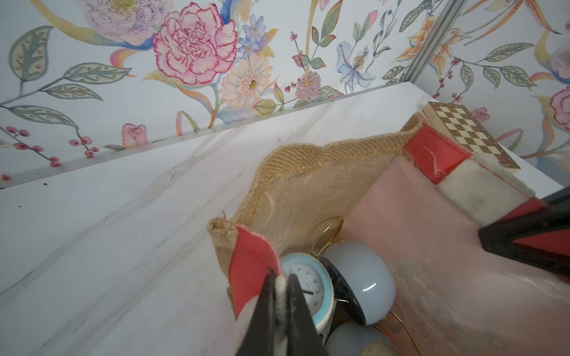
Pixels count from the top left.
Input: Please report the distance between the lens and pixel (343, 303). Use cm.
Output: About 21.7 centimetres
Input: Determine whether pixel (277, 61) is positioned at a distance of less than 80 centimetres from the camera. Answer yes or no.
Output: Yes
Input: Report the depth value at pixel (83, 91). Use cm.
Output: About 32.6 centimetres
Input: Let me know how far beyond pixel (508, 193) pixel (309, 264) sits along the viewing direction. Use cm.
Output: About 9.4 centimetres
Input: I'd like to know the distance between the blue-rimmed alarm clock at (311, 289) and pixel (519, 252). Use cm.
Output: About 16.8 centimetres
